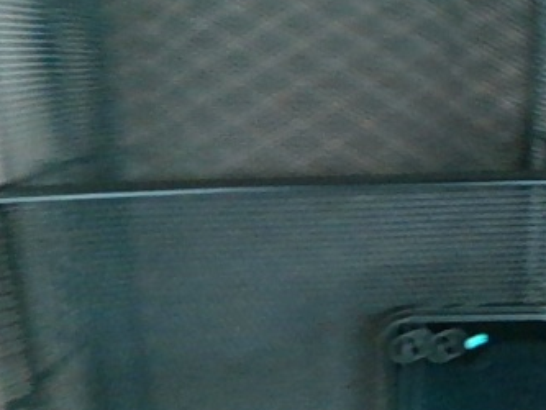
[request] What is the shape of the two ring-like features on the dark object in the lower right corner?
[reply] The two ring-like features are round.
[request] What's the distance from my viewpoint to the small squarish black phone @ (476, 405) in cm? Digits only.
[reply] 24.1
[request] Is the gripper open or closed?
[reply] No gripper can be clearly seen in the photo, so it is not possible to tell whether it is open or closed.
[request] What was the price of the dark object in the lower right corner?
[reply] The photo cannot show its price.
